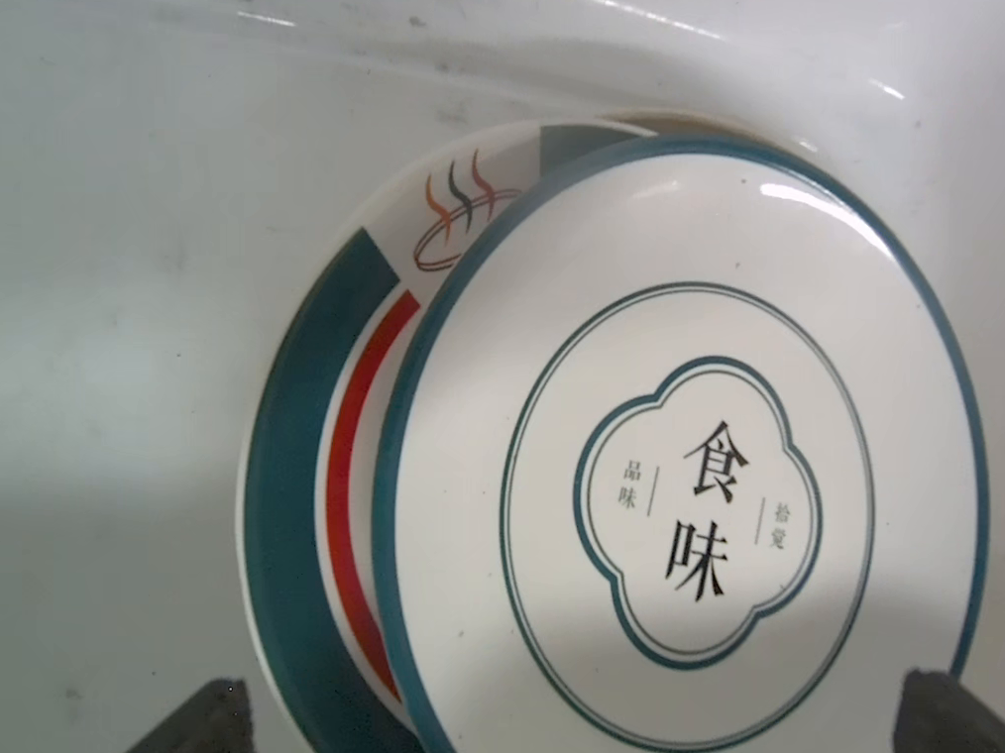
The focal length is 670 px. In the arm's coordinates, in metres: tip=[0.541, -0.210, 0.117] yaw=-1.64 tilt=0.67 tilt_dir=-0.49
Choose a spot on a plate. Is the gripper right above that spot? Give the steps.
Plate: pixel (682, 481)
Where the gripper would land: (494, 597)
Offset right in the picture ≈ 0.052 m
Offset up in the picture ≈ 0.025 m
Picture right, in the arm's axes = (cos(yaw), sin(yaw)) = (cos(-1.64), sin(-1.64)) = (-0.069, -0.998)
Picture up, in the arm's axes = (-sin(yaw), cos(yaw)) = (0.998, -0.069)
Move = offset right · picture right + offset up · picture up = 0.052 · (-0.069, -0.998) + 0.025 · (0.998, -0.069) = (0.021, -0.054) m
Goal = tip + move = (0.541, -0.210) + (0.021, -0.054) = (0.562, -0.264) m
Length of the move = √(0.021² + (-0.054)²) = 0.058 m
Lined up (within 0.02 m)? 0.058 ≥ 0.02, so no
